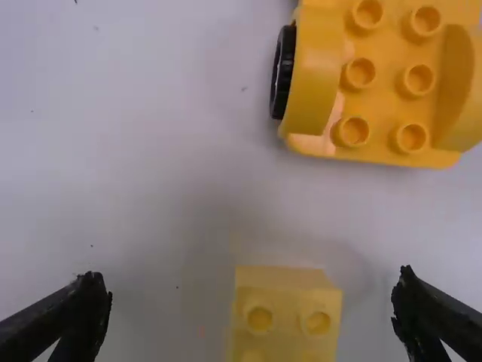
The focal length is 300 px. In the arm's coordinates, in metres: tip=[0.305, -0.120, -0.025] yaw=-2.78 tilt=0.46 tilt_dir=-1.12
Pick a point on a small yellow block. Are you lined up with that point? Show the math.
Small yellow block: pixel (285, 305)
Going straight down, the gripper lands at: (248, 290)
Gap right in the picture ≈ 0.011 m
Gap up in the picture ≈ -0.001 m
Picture right, in the arm's axes = (cos(yaw), sin(yaw)) = (cos(-2.78), sin(-2.78)) = (-0.935, -0.354)
Picture up, in the arm's axes = (-sin(yaw), cos(yaw)) = (0.354, -0.935)
Move = gap right * picture right + gap up * picture up = 0.011 * (-0.935, -0.354) + (-0.001) * (0.354, -0.935) = (-0.011, -0.003) m
Target = tip + move = (0.305, -0.120) + (-0.011, -0.003) = (0.294, -0.123) m
Distance to move = sqrt((-0.011)^2 + (-0.003)^2) = 0.011 m
Lined up (within 0.02 m)? 0.011 < 0.02, so yes
